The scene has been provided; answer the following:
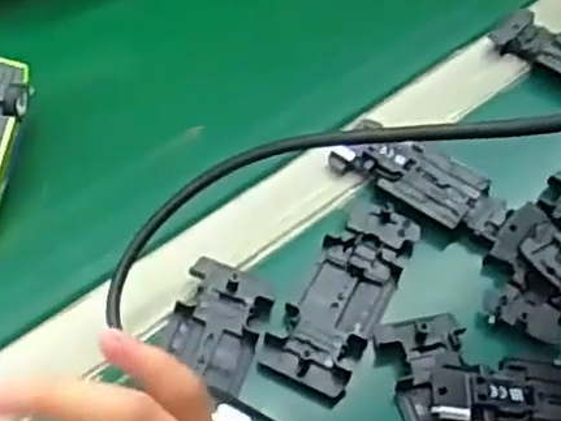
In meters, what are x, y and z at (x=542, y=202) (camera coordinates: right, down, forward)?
(0.156, -0.004, 0.540)

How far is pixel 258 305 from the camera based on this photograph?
468 millimetres

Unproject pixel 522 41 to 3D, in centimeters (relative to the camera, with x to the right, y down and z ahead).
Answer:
(16.7, -11.6, 63.6)

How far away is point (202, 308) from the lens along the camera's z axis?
1.509 feet

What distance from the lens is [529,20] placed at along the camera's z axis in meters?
0.66

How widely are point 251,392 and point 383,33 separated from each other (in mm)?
314

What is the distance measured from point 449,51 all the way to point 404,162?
13.5 cm

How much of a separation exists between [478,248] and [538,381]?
95 millimetres

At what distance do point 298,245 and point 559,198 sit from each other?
16.5cm

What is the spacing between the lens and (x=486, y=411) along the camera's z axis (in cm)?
43.1

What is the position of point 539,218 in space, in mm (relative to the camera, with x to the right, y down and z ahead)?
(152, 6, 531)

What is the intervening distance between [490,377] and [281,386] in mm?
105

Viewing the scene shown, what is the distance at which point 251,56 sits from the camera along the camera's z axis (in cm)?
64.7

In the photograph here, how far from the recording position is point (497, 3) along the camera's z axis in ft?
2.25

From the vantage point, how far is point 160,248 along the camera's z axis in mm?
499

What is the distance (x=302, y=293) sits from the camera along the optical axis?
479mm

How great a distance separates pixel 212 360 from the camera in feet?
1.47
